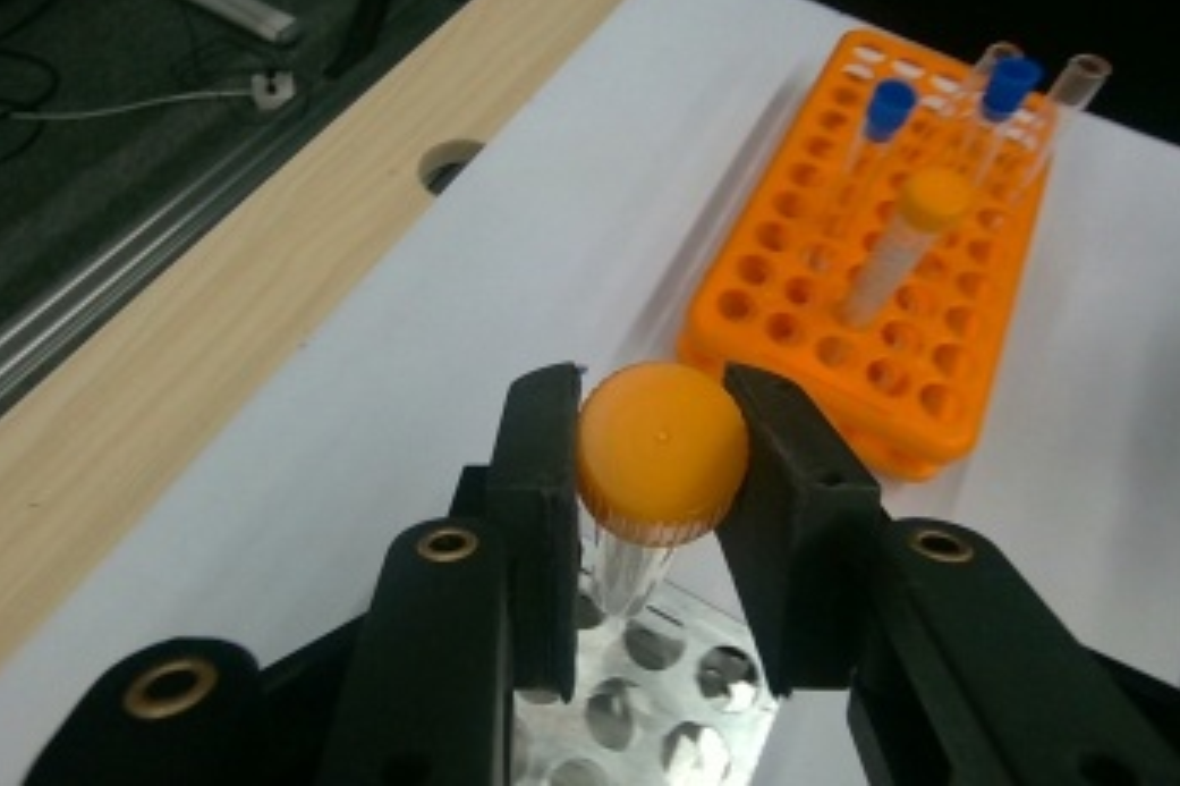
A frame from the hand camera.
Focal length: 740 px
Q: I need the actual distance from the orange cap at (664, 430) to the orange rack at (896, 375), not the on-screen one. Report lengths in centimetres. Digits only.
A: 24.6
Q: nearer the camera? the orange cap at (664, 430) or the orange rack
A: orange cap
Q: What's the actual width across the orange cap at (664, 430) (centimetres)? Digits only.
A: 2.0
